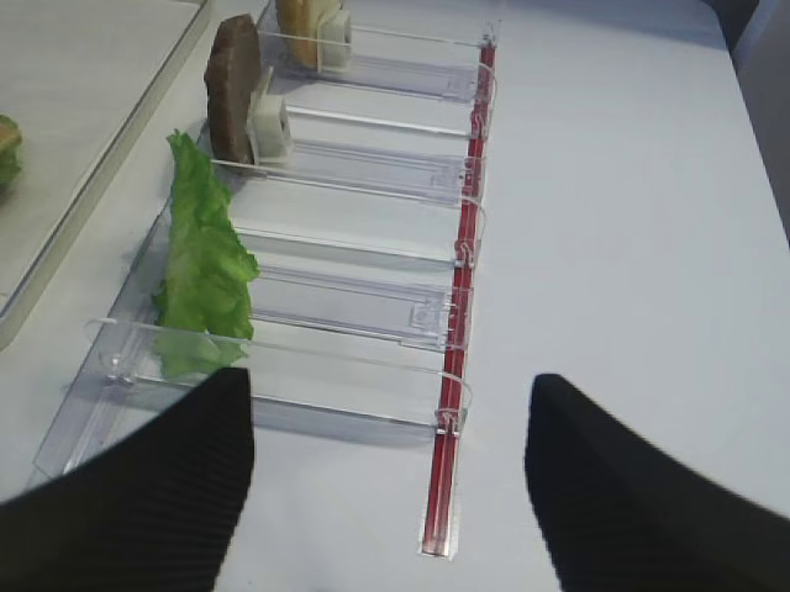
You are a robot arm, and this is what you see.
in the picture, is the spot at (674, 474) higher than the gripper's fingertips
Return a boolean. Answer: false
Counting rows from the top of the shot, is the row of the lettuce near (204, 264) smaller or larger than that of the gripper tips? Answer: smaller
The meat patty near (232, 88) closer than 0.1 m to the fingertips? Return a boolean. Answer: false
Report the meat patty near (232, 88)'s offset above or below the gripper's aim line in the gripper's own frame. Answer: 0.043 m up
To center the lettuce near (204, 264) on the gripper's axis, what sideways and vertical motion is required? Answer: 0.084 m to the left and 0.025 m down
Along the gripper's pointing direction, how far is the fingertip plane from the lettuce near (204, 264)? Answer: 0.146 m
